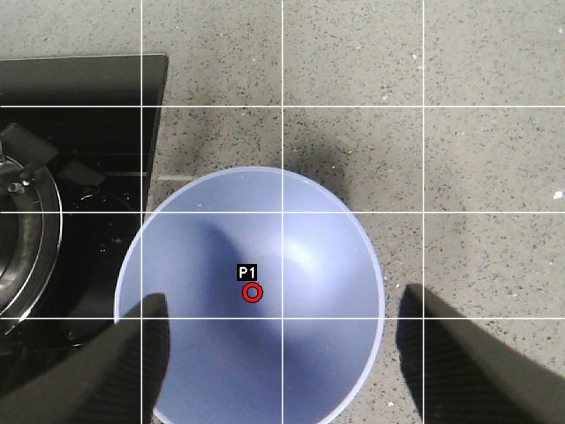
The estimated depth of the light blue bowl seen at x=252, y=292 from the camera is 0.300 m.
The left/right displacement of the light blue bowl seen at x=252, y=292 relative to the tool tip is 0.022 m left.
